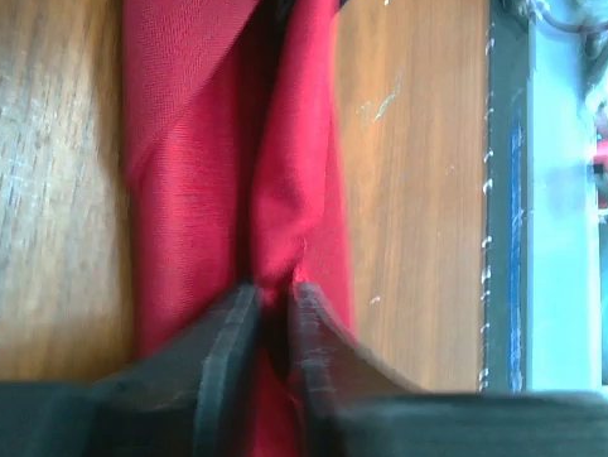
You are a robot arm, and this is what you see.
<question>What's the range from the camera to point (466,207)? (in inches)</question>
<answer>approx. 12.8 inches</answer>
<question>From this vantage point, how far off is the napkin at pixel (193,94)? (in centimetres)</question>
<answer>approx. 12.8 centimetres</answer>
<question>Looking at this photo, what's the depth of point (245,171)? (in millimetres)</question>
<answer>approx. 146 millimetres</answer>
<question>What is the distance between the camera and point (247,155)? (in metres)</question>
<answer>approx. 0.147 metres</answer>
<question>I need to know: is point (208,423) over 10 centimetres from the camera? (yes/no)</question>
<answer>no</answer>
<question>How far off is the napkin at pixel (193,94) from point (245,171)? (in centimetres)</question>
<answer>approx. 2.8 centimetres</answer>
